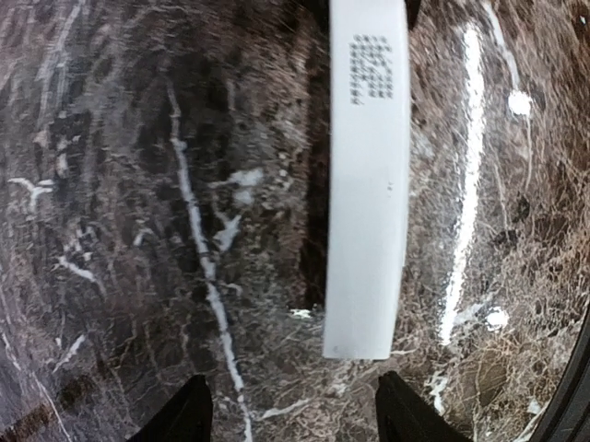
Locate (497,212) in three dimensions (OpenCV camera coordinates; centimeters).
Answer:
(9.6, -0.5, 12.3)

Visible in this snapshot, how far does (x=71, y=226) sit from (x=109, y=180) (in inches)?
1.95

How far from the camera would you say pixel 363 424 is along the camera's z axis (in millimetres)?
152

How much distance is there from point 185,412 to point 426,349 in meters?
0.119

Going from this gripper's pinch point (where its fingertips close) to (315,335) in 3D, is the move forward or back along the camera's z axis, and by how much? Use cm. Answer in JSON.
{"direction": "forward", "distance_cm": 5.7}

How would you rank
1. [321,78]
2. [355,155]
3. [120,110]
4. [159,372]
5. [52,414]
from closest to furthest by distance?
[355,155] < [321,78] < [120,110] < [159,372] < [52,414]

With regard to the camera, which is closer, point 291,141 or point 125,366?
point 291,141

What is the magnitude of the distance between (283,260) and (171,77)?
0.111 metres

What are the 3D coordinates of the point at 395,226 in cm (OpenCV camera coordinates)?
(3.8, 0.1, 10.8)

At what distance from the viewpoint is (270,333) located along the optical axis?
155 millimetres

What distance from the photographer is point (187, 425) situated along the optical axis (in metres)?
0.070

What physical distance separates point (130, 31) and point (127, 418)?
0.904 ft

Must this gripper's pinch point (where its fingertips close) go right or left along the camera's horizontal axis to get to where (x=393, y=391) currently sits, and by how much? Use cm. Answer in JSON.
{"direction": "right", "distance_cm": 2.8}

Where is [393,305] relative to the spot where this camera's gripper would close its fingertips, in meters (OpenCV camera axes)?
(0.038, -0.022, 0.021)

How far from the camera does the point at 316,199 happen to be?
141 millimetres

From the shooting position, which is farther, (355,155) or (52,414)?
(52,414)

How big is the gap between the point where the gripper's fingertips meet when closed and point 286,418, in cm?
9.3

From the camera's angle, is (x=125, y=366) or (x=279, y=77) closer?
(x=279, y=77)

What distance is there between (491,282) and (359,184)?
0.085 meters

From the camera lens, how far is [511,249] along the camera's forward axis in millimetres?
123

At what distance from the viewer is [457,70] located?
11.8 centimetres

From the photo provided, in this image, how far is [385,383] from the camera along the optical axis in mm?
83

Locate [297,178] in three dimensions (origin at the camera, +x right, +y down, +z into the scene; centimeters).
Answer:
(0.4, -2.0, 14.1)

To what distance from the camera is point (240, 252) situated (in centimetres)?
15.2

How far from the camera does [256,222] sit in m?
0.148

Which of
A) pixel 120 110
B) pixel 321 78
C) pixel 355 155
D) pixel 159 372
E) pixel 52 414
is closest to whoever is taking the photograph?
pixel 355 155

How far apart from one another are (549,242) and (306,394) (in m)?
0.150
